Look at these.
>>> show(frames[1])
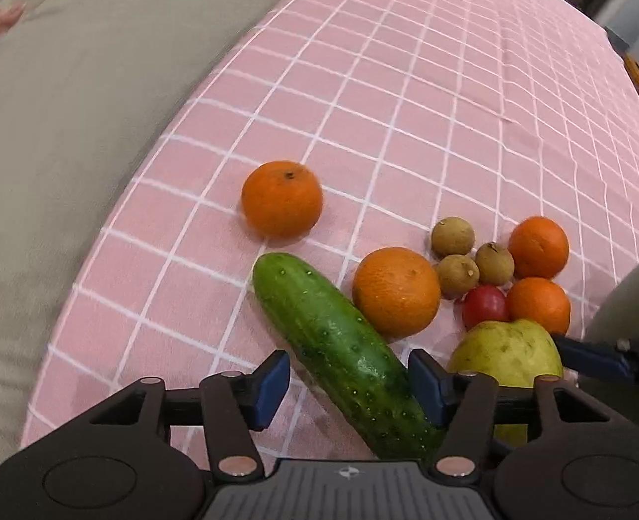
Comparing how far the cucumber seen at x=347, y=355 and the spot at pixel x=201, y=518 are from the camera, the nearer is the spot at pixel x=201, y=518.
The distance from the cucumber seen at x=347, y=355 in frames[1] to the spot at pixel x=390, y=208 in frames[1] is 110 mm.
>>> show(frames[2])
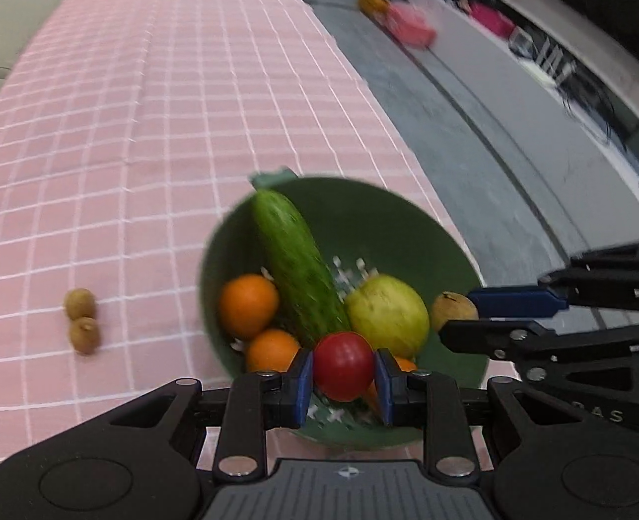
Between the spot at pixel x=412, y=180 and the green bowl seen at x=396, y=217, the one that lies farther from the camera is the spot at pixel x=412, y=180.
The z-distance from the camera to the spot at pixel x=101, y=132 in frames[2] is 346 mm.
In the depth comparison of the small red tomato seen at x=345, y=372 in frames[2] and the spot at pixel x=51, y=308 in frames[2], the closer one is the small red tomato seen at x=345, y=372 in frames[2].
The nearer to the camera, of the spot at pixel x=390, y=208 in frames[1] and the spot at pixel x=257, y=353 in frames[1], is the spot at pixel x=257, y=353 in frames[1].
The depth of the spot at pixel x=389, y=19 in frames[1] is 330 mm.
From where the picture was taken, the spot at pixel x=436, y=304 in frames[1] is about 176 mm away.
